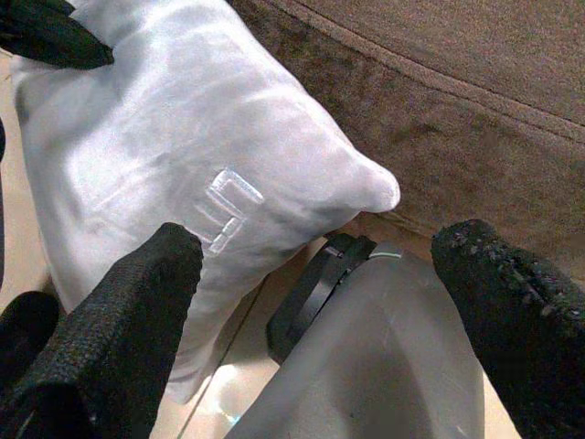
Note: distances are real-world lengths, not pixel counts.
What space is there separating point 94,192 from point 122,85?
63 mm

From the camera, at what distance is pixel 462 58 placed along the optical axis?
163mm

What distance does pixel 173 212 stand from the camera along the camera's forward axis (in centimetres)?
20.4

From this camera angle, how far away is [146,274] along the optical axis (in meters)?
0.073

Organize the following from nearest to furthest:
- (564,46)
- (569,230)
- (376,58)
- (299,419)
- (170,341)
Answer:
(170,341) → (299,419) → (564,46) → (376,58) → (569,230)

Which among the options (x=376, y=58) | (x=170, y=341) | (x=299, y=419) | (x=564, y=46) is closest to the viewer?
(x=170, y=341)

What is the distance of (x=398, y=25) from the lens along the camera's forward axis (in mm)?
167

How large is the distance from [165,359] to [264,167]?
0.119 meters

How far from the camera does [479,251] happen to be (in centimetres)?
8.3

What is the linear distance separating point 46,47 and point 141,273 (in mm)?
195

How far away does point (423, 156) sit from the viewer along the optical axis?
0.211 meters

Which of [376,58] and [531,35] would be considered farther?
[376,58]

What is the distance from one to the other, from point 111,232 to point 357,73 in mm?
168

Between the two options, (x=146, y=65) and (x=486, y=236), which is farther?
(x=146, y=65)

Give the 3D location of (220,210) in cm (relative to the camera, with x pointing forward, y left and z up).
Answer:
(19.6, 3.8, 0.4)

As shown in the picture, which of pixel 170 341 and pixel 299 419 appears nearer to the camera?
pixel 170 341

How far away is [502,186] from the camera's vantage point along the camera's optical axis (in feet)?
0.663

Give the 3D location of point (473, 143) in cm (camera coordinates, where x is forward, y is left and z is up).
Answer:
(18.8, -9.2, 3.8)

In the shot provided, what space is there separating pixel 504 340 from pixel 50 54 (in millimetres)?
250

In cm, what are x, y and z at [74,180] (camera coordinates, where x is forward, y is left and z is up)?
(21.6, 12.7, 2.2)

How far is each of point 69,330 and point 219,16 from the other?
0.174 meters

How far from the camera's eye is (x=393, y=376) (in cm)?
12.4

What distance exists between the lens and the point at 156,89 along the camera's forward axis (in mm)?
189
